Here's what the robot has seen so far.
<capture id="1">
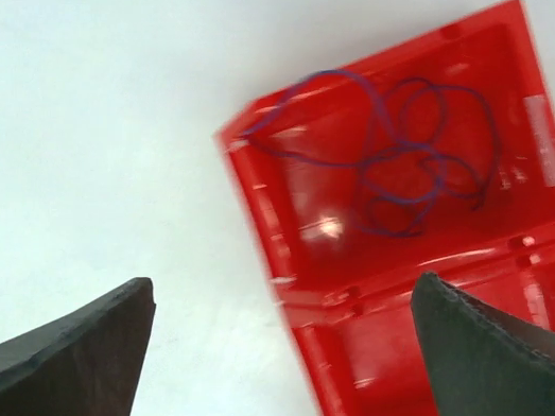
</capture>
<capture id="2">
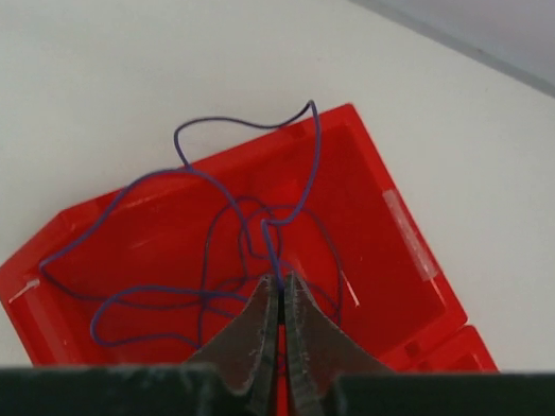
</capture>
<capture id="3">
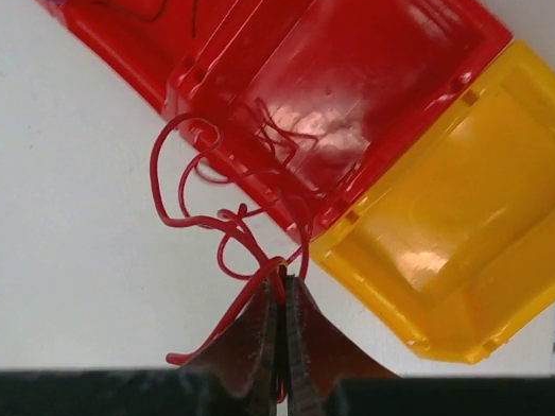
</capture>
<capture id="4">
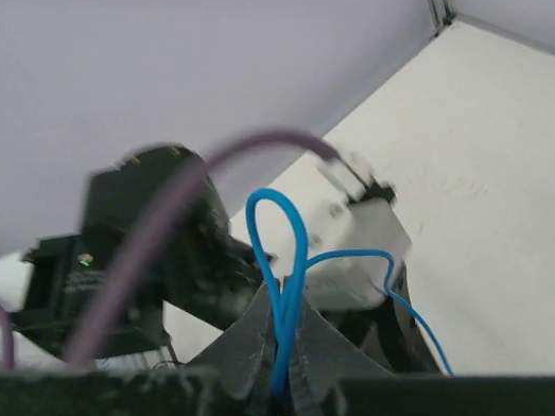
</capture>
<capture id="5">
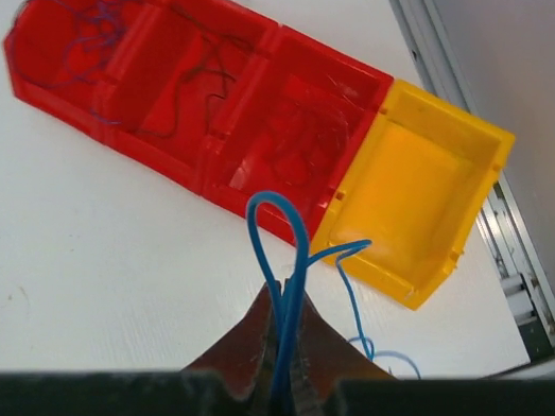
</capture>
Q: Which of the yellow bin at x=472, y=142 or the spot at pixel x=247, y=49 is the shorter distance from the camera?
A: The yellow bin at x=472, y=142
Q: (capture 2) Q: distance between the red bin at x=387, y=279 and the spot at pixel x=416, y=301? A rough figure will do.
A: 2 centimeters
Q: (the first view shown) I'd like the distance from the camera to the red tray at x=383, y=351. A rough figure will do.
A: 32 centimeters
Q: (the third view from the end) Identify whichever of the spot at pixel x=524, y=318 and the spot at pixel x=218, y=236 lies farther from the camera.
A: The spot at pixel x=218, y=236
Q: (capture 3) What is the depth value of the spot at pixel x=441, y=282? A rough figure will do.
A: 34 centimeters
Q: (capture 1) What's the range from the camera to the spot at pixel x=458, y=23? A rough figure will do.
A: 22 centimeters
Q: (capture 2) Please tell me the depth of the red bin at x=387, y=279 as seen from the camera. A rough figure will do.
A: 24 centimeters
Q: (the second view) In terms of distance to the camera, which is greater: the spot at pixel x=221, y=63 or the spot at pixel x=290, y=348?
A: The spot at pixel x=221, y=63
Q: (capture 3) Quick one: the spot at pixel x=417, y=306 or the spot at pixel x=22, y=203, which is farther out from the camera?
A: The spot at pixel x=22, y=203
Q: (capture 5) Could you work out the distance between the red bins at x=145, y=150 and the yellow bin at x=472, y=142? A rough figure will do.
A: 32 centimeters
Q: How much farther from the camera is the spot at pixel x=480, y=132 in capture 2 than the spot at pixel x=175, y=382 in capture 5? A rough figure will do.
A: 32 centimeters
